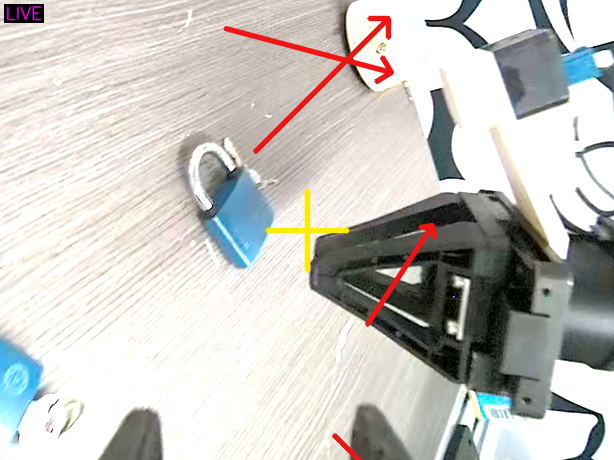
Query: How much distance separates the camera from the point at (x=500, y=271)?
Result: 24.7 centimetres.
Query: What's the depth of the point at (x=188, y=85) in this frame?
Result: 31.1 centimetres.
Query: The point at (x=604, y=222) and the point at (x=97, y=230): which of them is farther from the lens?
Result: The point at (x=604, y=222).
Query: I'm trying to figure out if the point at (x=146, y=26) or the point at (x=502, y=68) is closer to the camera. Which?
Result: The point at (x=502, y=68).
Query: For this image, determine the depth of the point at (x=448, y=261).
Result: 25.1 centimetres.
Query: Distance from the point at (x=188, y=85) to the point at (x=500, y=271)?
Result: 19.3 centimetres.
